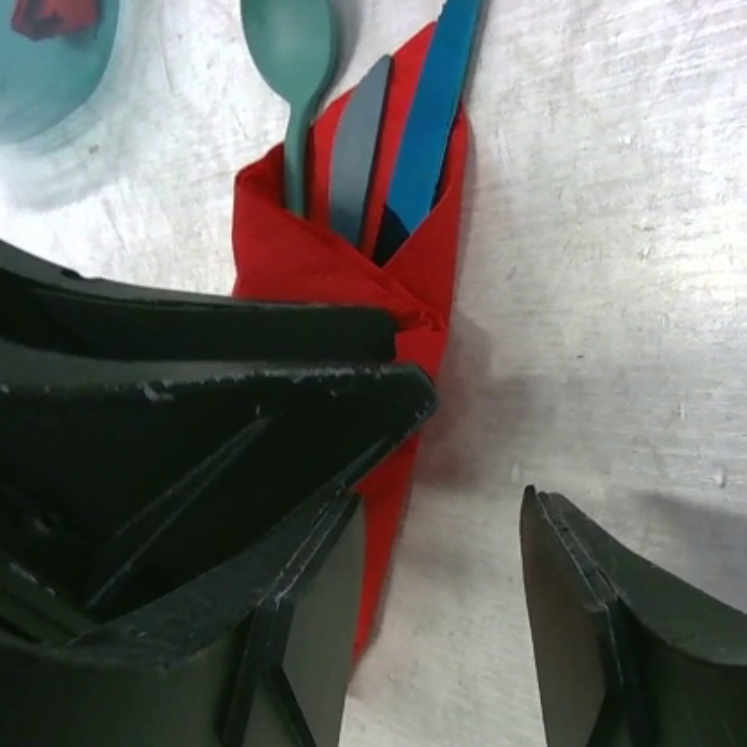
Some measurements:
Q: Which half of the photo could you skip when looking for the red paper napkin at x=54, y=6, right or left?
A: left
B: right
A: B
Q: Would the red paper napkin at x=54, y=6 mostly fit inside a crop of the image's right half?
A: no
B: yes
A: A
